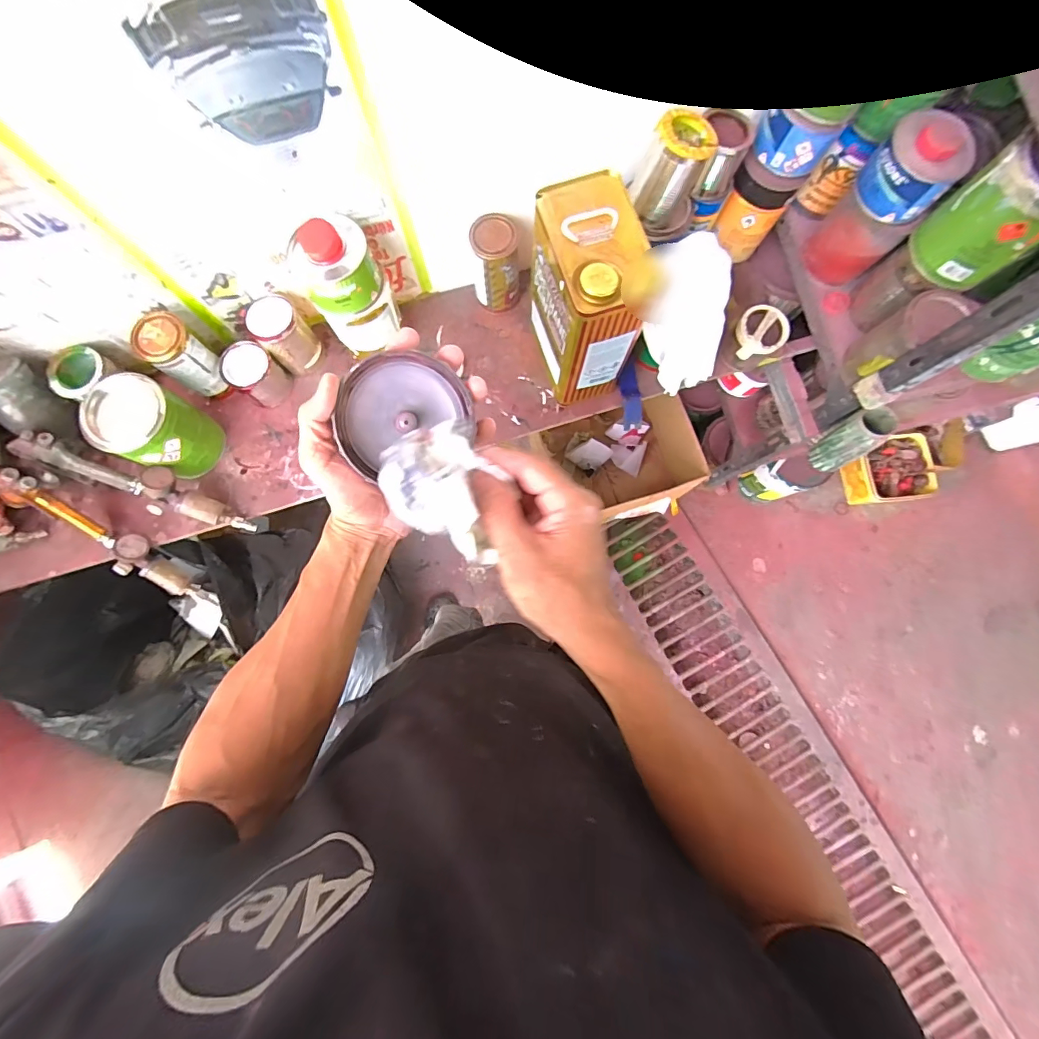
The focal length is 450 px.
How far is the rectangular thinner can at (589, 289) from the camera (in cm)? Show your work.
Edge pixels: (595, 173), (582, 400)
Real span ≈ 31.2 cm
Span in pixels = √((595 - 582)² + (400 - 173)²) = 227 px
Distance = focal length × real span / span in pixels = 450 × 31.2 / 227 = 61.9 cm
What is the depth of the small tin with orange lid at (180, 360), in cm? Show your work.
Edge pixels: (132, 329), (229, 391)
Real span ≈ 17.1 cm
Span in pixels = √((229 - 132)² + (391 - 329)²) = 115 px
Distance = focal length × real span / span in pixels = 450 × 17.1 / 115 = 66.9 cm
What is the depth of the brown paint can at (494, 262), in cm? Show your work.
Edge pixels: (490, 213), (502, 311)
Real span ≈ 15.2 cm
Span in pixels = √((502 - 490)² + (311 - 213)²) = 99 px
Distance = focal length × real span / span in pixels = 450 × 15.2 / 99 = 69.1 cm
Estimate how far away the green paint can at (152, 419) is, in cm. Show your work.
Edge pixels: (86, 394), (219, 461)
Real span ≈ 21.2 cm
Span in pixels = √((219 - 86)² + (461 - 394)²) = 149 px
Distance = focal length × real span / span in pixels = 450 × 21.2 / 149 = 64.0 cm
